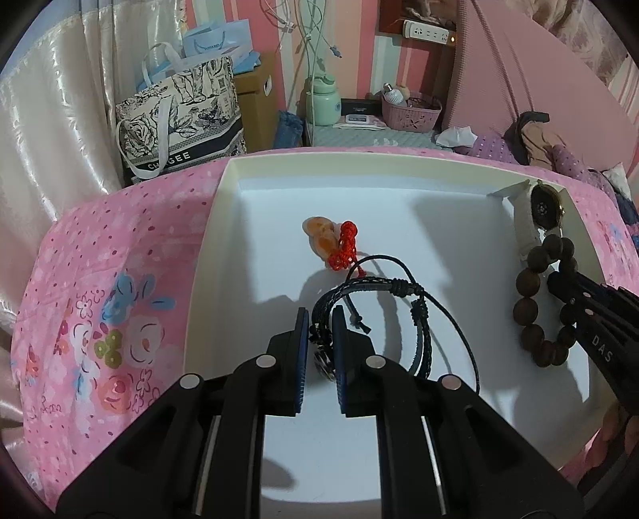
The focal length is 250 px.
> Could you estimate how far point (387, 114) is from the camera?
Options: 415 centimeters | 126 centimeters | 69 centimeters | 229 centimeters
69 centimeters
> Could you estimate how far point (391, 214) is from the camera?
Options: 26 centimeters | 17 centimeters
17 centimeters
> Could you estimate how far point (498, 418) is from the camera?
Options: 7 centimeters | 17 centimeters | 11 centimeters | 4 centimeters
4 centimeters
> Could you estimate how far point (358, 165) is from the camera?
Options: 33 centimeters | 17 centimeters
17 centimeters
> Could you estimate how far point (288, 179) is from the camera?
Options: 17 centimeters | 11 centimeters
17 centimeters
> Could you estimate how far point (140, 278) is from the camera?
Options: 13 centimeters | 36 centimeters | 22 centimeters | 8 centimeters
13 centimeters
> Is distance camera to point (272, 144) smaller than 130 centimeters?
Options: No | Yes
Yes
